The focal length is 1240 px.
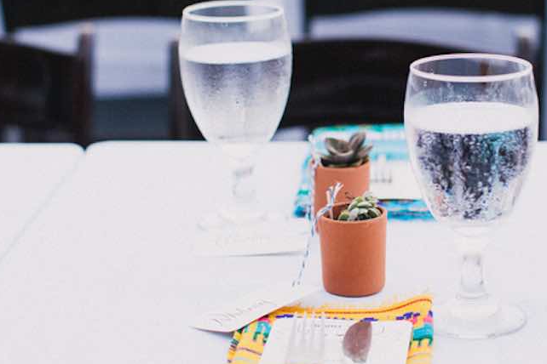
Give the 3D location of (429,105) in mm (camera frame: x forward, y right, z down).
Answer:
(767, 97, -48)

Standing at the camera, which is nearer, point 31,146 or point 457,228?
point 457,228

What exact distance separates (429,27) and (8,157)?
68.6 inches

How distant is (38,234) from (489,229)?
0.40 meters

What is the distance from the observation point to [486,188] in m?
0.75

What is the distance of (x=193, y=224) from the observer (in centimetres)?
103

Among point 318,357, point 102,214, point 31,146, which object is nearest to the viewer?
point 318,357

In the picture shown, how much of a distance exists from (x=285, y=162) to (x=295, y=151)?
0.03 m

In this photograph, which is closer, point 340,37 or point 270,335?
point 270,335

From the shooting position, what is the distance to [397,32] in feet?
9.35

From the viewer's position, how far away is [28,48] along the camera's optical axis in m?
1.49

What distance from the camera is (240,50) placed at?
0.96 m

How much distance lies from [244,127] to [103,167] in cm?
25

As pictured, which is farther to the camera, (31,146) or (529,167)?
(31,146)

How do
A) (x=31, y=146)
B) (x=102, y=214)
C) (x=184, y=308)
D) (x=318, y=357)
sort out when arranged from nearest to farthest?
(x=318, y=357) → (x=184, y=308) → (x=102, y=214) → (x=31, y=146)

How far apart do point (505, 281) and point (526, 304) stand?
46 mm

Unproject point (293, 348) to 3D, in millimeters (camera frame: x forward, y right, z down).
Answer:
(733, 12, 98)

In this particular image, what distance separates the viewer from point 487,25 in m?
2.82

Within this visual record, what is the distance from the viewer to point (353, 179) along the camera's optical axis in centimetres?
99

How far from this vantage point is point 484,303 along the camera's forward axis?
81 centimetres

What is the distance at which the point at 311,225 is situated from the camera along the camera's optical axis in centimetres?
100

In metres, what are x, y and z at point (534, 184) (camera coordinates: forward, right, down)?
(1.10, 0.23, 0.00)

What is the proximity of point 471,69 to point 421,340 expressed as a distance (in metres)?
0.18
